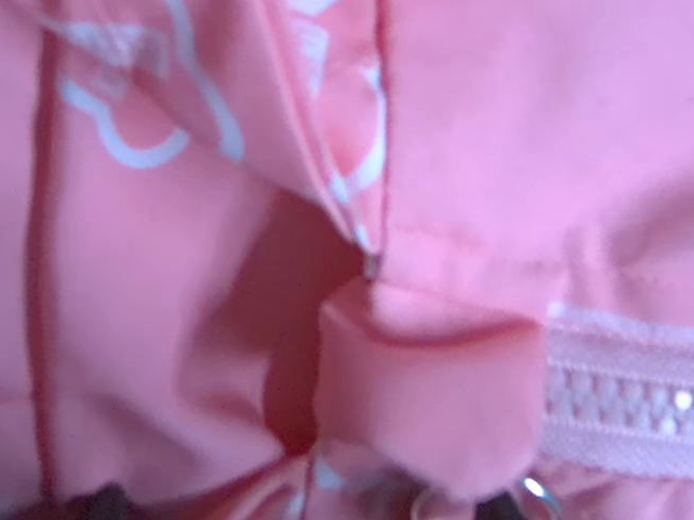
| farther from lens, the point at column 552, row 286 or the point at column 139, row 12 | the point at column 552, row 286 |
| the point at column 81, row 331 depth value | 7.9 centimetres |
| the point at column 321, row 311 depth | 8.7 centimetres |
